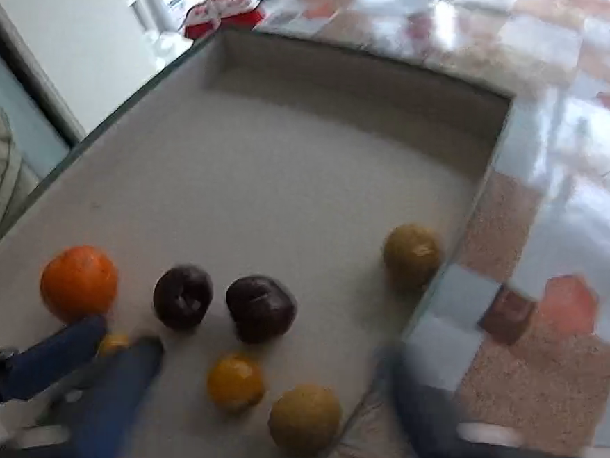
Query: Determine whether the orange fruit located at (234, 380) is narrower than 4 cm.
[1] Yes
[2] No
Result: [1] Yes
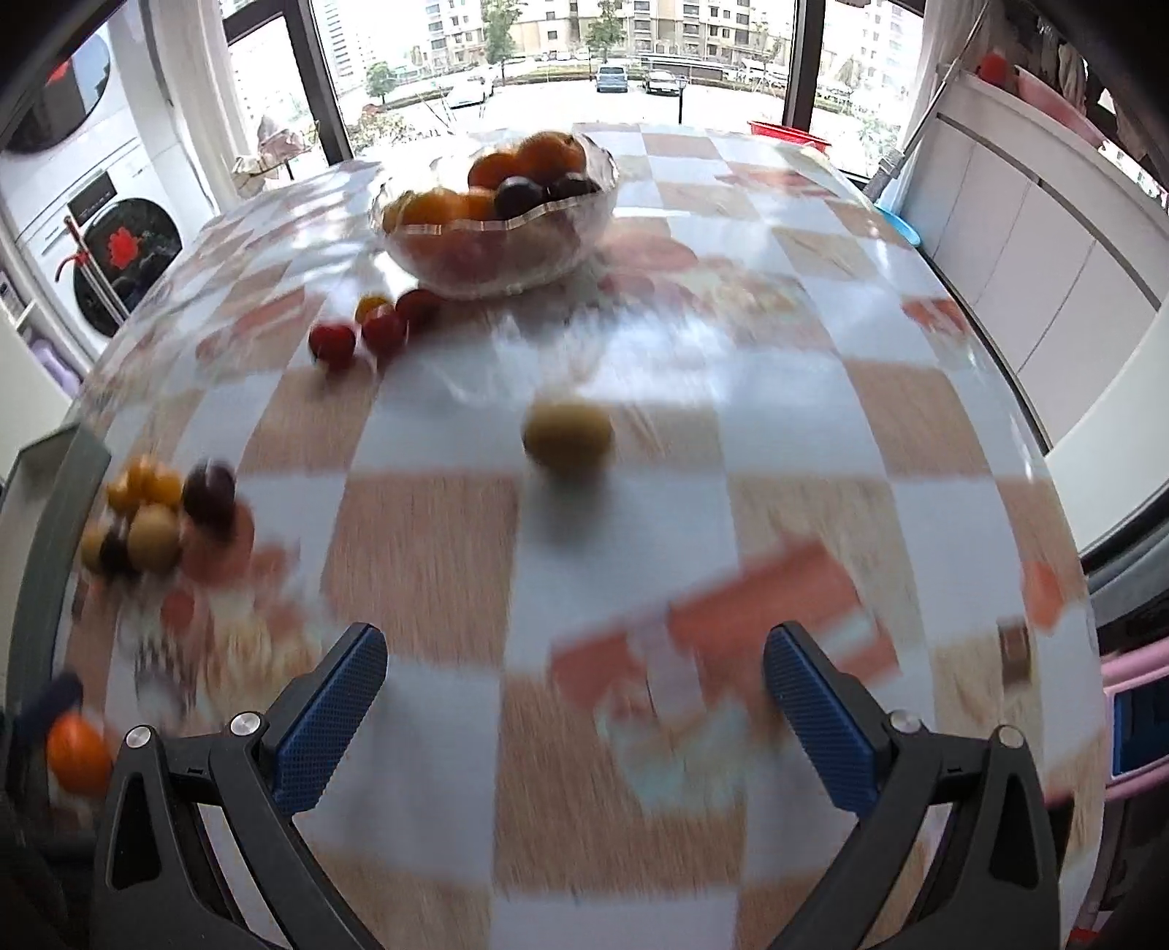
Query: Determine whether the lone yellow-green fruit located at (568, 437) is narrower than 1.4 cm.
[1] Yes
[2] No
Result: [2] No
